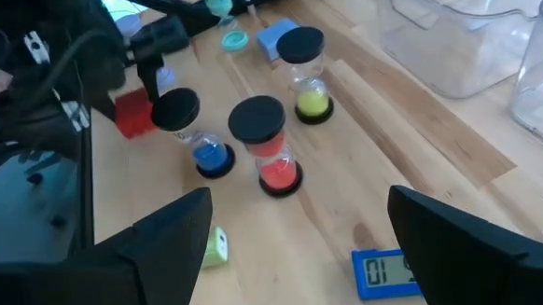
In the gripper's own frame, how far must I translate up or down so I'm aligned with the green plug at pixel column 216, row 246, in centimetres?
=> Down by 11.9 cm
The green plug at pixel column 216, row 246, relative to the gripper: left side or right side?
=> Left
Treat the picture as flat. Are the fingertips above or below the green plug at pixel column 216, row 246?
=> Above
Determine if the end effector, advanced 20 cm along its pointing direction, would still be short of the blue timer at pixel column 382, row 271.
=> No
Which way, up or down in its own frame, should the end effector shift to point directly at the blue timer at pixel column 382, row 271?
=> Down
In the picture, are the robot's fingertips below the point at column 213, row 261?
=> No
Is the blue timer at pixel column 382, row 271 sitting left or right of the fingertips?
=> Right
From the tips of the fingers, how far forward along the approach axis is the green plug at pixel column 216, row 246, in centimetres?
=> 11.9 cm
